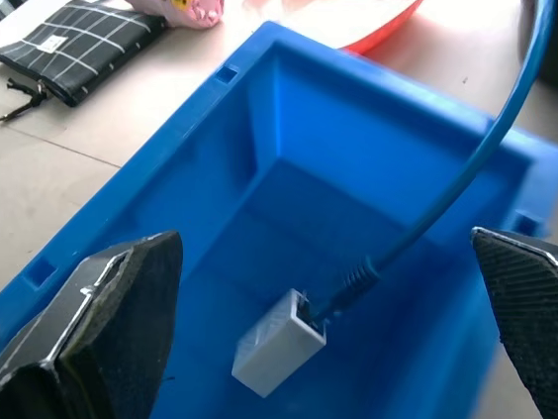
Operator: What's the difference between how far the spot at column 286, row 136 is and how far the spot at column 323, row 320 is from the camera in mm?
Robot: 59
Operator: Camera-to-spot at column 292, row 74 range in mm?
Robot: 186
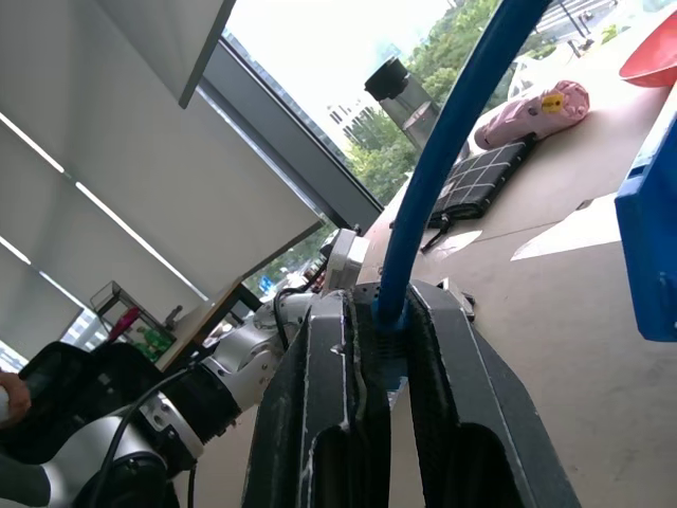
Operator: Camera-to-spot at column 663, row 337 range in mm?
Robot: 178
